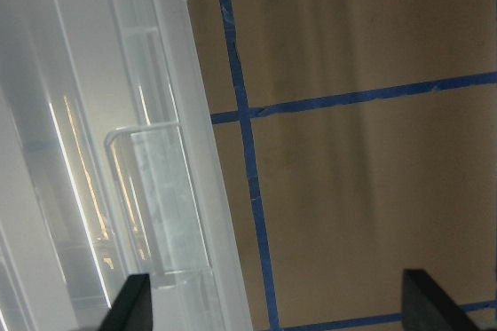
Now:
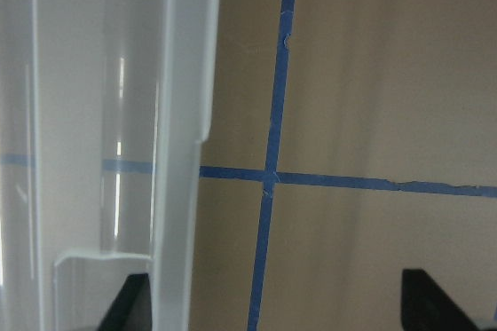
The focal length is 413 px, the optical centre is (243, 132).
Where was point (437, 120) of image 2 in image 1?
out of view
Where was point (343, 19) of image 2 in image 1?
out of view
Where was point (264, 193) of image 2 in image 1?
out of view
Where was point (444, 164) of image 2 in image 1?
out of view
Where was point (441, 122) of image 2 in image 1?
out of view
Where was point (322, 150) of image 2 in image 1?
out of view
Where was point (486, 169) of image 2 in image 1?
out of view
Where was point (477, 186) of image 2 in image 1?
out of view
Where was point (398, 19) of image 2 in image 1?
out of view
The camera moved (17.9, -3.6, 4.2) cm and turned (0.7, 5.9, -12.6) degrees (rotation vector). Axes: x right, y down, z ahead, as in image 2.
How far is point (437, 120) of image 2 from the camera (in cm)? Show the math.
In image 1: out of view, so can't triangulate
Estimated depth: about 35.0 cm
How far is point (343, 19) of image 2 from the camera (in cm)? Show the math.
In image 1: out of view, so can't triangulate
Estimated depth: about 32.6 cm
